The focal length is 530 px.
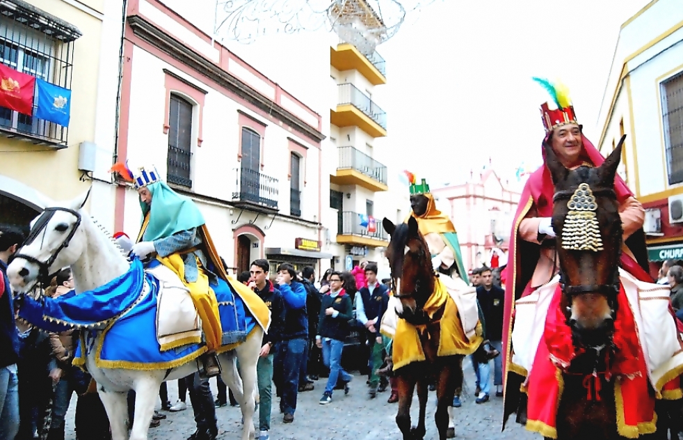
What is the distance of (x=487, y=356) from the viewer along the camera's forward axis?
7.54 m

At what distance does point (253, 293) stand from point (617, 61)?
14.3 metres

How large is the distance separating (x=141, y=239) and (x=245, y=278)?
4.21 metres

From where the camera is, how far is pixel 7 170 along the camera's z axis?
10234 mm

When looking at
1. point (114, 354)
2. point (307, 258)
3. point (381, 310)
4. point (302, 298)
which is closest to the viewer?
point (114, 354)

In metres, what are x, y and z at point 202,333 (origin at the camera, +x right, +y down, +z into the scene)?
(-1.32, 1.07, 5.07)

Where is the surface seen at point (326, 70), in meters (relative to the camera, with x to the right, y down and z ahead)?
(-0.66, -6.55, 23.45)

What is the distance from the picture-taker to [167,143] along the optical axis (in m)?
14.1

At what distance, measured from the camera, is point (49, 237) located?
3.77m

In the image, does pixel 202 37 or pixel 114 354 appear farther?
pixel 202 37

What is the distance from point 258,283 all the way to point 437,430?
3029 millimetres

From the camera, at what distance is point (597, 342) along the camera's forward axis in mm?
2480

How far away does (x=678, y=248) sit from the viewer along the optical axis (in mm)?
12469

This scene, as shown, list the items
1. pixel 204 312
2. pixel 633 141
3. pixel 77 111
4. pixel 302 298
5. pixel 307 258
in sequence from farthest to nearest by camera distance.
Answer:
pixel 307 258 > pixel 633 141 > pixel 77 111 > pixel 302 298 > pixel 204 312

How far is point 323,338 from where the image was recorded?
1004cm

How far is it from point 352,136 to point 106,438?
70.4 feet

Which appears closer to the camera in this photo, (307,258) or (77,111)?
(77,111)

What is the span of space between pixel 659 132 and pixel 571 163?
1118cm

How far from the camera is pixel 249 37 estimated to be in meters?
9.30

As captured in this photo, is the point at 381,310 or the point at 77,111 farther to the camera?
the point at 77,111

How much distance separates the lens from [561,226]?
267 cm

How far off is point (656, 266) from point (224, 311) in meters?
11.7

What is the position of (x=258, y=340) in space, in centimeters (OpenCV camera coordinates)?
(-94, 137, 607)
